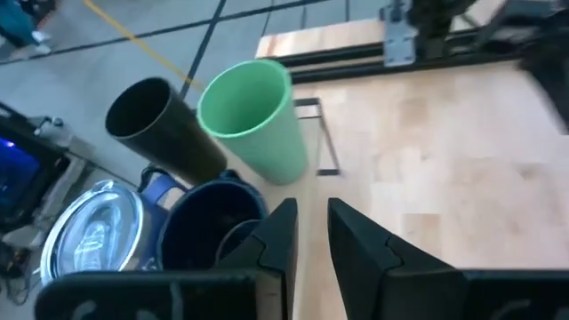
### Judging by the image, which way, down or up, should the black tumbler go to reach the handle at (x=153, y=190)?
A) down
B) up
A

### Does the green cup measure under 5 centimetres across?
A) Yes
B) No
B

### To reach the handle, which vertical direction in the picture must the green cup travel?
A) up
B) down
B

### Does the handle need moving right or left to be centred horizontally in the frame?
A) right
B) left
A

